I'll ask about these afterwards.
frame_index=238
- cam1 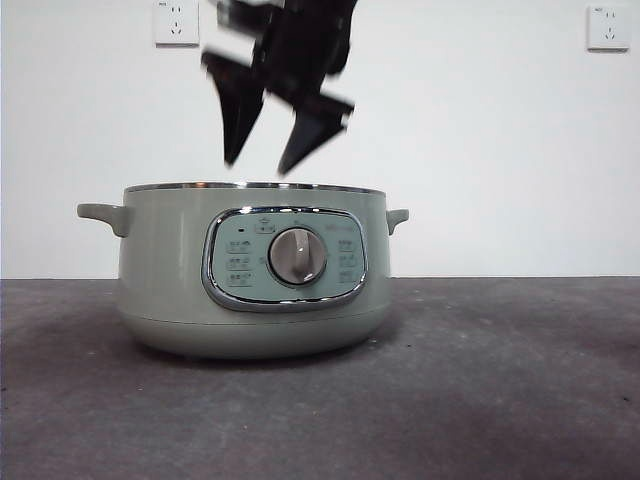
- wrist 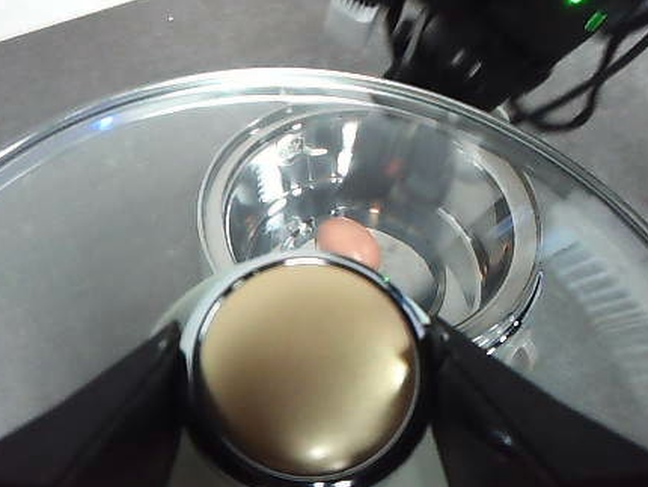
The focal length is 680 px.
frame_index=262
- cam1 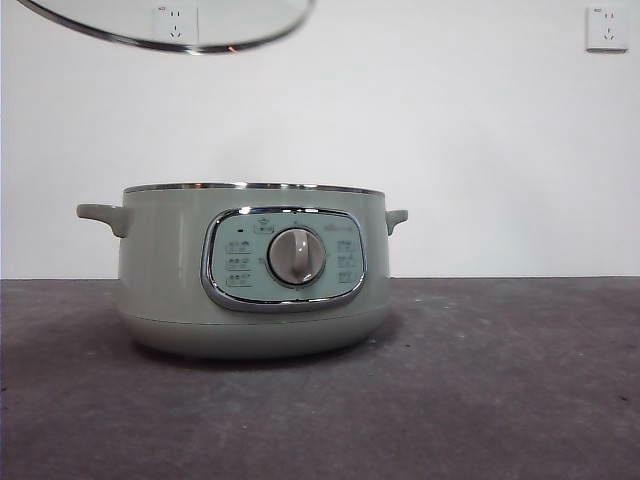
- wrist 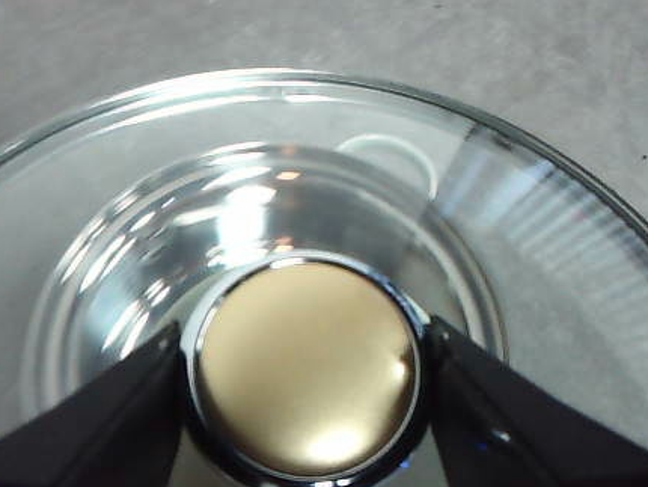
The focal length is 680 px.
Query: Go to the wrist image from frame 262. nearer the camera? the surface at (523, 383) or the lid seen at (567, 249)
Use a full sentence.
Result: The surface at (523, 383) and the lid seen at (567, 249) differ in depth, and the closer of them is the surface at (523, 383).
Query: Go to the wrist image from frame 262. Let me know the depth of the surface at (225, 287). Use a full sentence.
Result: The camera is separated from the surface at (225, 287) by 4.6 inches.
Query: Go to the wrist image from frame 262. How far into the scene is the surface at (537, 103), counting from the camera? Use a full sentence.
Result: The range from the camera to the surface at (537, 103) is 25.0 inches.
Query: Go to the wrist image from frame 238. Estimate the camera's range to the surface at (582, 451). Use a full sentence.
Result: The surface at (582, 451) has a depth from the camera of 3.3 inches.
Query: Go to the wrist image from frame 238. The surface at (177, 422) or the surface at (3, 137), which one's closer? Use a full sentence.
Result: For the surface at (3, 137) versus the surface at (177, 422), closer to the camera is the surface at (177, 422).
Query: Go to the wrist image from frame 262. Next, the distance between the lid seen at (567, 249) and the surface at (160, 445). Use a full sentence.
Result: The Euclidean distance from the lid seen at (567, 249) to the surface at (160, 445) measures 6.3 inches.
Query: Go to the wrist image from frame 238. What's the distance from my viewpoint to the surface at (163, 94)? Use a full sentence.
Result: The distance between the lens and the surface at (163, 94) is 8.2 inches.
